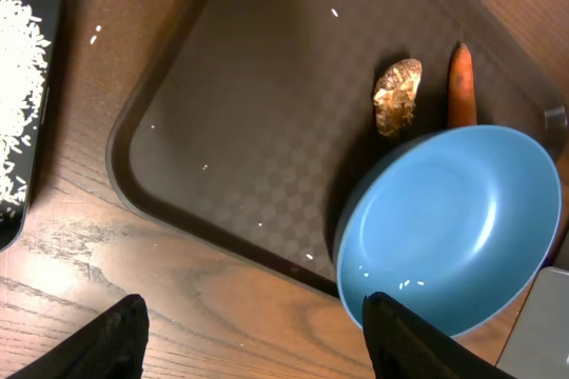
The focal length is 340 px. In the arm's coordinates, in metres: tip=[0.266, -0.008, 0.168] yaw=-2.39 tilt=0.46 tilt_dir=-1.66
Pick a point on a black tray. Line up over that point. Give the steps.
Black tray: pixel (246, 146)
Going straight down, the gripper lands at: (174, 199)
Gap right in the image ≈ 0.056 m
Gap up in the image ≈ 0.039 m
Image right, in the arm's axes = (cos(yaw), sin(yaw)) = (cos(-2.39), sin(-2.39)) = (-0.731, -0.683)
Image up, in the arm's axes = (-sin(yaw), cos(yaw)) = (0.683, -0.731)
Move = gap right · image right + gap up · image up = 0.056 · (-0.731, -0.683) + 0.039 · (0.683, -0.731) = (-0.014, -0.067) m
Target = tip + move = (0.266, -0.008) + (-0.014, -0.067) = (0.252, -0.075) m
Length of the move = √((-0.014)² + (-0.067)²) = 0.068 m
Lined up to begin with (within 0.02 m)? 0.068 ≥ 0.02, so no
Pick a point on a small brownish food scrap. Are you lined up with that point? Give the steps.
Small brownish food scrap: pixel (395, 91)
Going straight down, the gripper lands at: (174, 199)
Gap right in the image ≈ 0.178 m
Gap up in the image ≈ 0.087 m
Image right, in the arm's axes = (cos(yaw), sin(yaw)) = (cos(-2.39), sin(-2.39)) = (-0.731, -0.683)
Image up, in the arm's axes = (-sin(yaw), cos(yaw)) = (0.683, -0.731)
Move = gap right · image right + gap up · image up = 0.178 · (-0.731, -0.683) + 0.087 · (0.683, -0.731) = (-0.071, -0.185) m
Target = tip + move = (0.266, -0.008) + (-0.071, -0.185) = (0.195, -0.193) m
Length of the move = √((-0.071)² + (-0.185)²) = 0.198 m
Lined up (within 0.02 m)? 0.198 ≥ 0.02, so no
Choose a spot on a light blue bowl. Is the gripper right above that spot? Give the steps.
Light blue bowl: pixel (449, 221)
Going straight down, the gripper lands at: (174, 199)
Gap right in the image ≈ 0.260 m
Gap up in the image ≈ -0.032 m
Image right, in the arm's axes = (cos(yaw), sin(yaw)) = (cos(-2.39), sin(-2.39)) = (-0.731, -0.683)
Image up, in the arm's axes = (-sin(yaw), cos(yaw)) = (0.683, -0.731)
Move = gap right · image right + gap up · image up = 0.260 · (-0.731, -0.683) + (-0.032) · (0.683, -0.731) = (-0.212, -0.154) m
Target = tip + move = (0.266, -0.008) + (-0.212, -0.154) = (0.054, -0.162) m
Length of the move = √((-0.212)² + (-0.154)²) = 0.262 m
Lined up (within 0.02 m)? 0.262 ≥ 0.02, so no
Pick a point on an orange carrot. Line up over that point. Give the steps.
Orange carrot: pixel (460, 73)
Going straight down, the gripper lands at: (174, 199)
Gap right in the image ≈ 0.255 m
Gap up in the image ≈ 0.107 m
Image right, in the arm's axes = (cos(yaw), sin(yaw)) = (cos(-2.39), sin(-2.39)) = (-0.731, -0.683)
Image up, in the arm's axes = (-sin(yaw), cos(yaw)) = (0.683, -0.731)
Move = gap right · image right + gap up · image up = 0.255 · (-0.731, -0.683) + 0.107 · (0.683, -0.731) = (-0.113, -0.252) m
Target = tip + move = (0.266, -0.008) + (-0.113, -0.252) = (0.153, -0.260) m
Length of the move = √((-0.113)² + (-0.252)²) = 0.276 m
Lined up to begin with (within 0.02 m)? 0.276 ≥ 0.02, so no
